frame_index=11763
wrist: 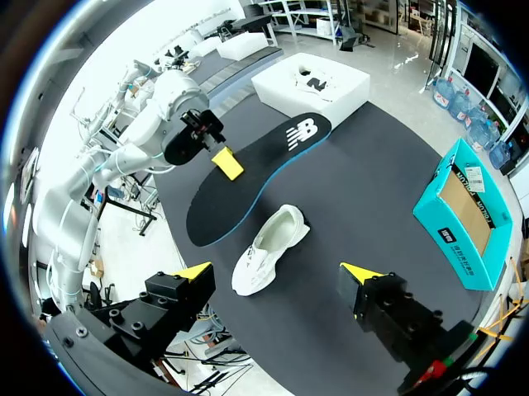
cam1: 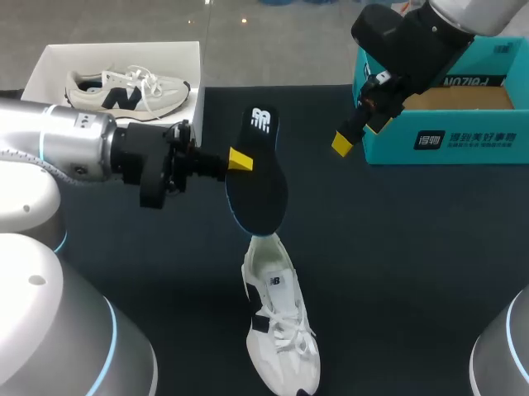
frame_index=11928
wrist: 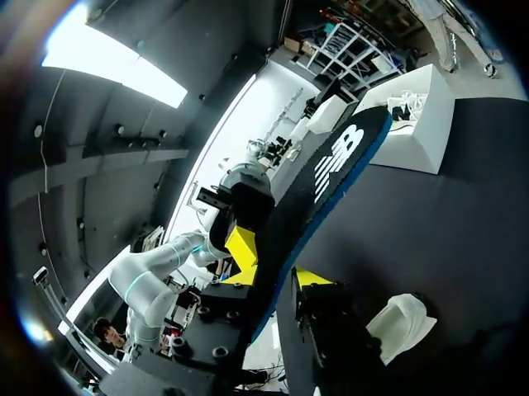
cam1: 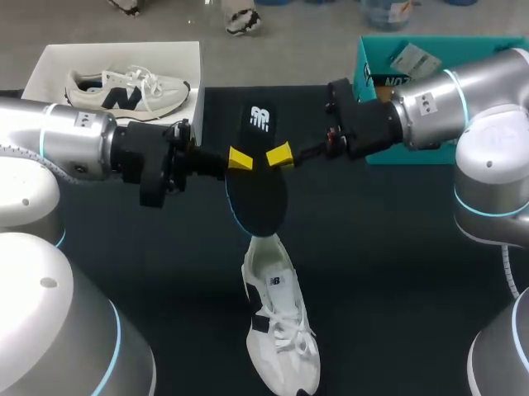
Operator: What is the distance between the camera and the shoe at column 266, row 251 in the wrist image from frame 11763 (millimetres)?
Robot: It's about 361 millimetres away.
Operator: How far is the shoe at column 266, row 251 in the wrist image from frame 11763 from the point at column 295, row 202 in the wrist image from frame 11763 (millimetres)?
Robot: I'd say 208 millimetres.
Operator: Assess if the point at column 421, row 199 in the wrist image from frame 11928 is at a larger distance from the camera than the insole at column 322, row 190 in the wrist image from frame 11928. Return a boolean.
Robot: true
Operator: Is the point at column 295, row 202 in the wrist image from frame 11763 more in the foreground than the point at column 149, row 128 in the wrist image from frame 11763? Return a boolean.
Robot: false
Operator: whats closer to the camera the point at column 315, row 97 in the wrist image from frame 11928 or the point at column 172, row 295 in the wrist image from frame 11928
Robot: Should be the point at column 172, row 295 in the wrist image from frame 11928.
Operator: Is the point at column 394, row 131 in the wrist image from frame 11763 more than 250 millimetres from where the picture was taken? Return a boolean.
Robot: true
